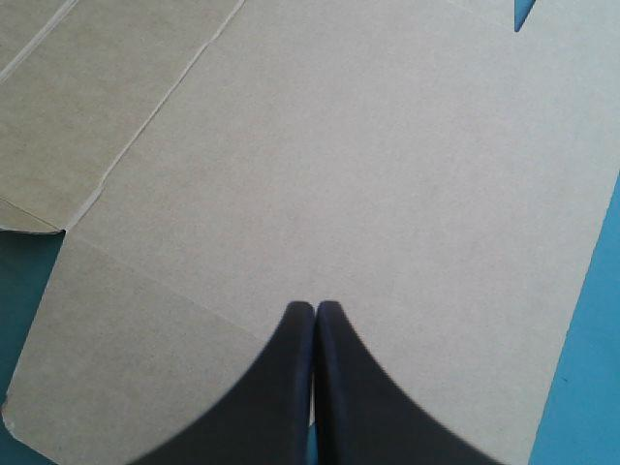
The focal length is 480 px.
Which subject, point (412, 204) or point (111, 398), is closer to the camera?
point (111, 398)

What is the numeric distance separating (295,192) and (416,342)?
0.11 metres

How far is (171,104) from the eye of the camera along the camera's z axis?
310 millimetres

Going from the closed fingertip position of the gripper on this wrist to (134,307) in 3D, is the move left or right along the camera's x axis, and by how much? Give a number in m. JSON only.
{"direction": "left", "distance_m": 0.097}

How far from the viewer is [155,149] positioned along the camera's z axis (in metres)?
0.30

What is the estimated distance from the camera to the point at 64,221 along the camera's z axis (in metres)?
0.28

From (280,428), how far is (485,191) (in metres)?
0.27

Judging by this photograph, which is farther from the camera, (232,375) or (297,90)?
(297,90)

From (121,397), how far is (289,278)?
10.6 cm

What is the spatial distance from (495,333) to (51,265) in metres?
0.25

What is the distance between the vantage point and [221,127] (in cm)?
30.7

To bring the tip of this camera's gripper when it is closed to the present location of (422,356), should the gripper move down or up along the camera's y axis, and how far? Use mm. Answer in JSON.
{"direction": "down", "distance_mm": 50}

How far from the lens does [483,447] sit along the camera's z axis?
0.834 feet

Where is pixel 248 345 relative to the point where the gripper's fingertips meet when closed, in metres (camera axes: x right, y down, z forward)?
(-0.034, 0.042, 0.140)

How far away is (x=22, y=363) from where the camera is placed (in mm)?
250

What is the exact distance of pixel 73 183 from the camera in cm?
28.6

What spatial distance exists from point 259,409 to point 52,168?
10.48 inches

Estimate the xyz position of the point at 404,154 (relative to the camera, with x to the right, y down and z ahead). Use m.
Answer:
(0.062, -0.036, 0.311)

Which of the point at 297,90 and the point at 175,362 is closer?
the point at 175,362

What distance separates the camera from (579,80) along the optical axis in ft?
1.12

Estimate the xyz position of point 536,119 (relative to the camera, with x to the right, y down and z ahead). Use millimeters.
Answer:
(154, -62, 328)

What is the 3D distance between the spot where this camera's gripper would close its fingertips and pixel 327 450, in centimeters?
4.7

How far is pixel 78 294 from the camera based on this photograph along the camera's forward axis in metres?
0.26

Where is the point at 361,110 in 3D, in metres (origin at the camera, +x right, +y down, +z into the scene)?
(0.035, -0.066, 0.320)

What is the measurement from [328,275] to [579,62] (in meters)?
0.24
